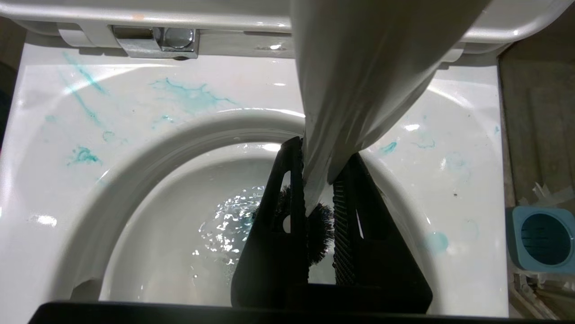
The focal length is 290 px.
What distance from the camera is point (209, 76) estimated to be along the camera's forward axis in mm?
237

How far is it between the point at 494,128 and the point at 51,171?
35.3 centimetres

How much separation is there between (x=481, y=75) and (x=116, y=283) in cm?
37.6

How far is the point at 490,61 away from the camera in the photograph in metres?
0.25

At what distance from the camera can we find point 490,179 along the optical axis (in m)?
0.23

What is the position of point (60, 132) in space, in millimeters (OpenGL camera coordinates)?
(-179, 23, -224)

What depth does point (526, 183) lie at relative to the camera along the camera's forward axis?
0.62 meters

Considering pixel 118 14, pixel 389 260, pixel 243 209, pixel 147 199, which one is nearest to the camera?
pixel 389 260

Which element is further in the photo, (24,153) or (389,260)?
(24,153)

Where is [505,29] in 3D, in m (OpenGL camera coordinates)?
(0.158, 0.097, -0.210)

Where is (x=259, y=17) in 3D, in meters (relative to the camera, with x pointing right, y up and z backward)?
(-0.021, 0.102, -0.203)

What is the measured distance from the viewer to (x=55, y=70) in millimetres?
235

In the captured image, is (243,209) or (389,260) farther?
(243,209)

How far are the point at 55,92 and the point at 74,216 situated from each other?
10.3cm

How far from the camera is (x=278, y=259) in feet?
0.25

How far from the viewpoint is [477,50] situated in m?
0.23

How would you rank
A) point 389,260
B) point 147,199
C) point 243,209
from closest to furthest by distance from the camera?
point 389,260
point 147,199
point 243,209

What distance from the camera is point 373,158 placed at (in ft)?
0.76

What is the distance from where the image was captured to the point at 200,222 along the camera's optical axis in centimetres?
33.4

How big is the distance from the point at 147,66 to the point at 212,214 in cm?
17.8

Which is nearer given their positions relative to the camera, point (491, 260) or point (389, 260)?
point (389, 260)

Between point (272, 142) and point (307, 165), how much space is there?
0.18 m
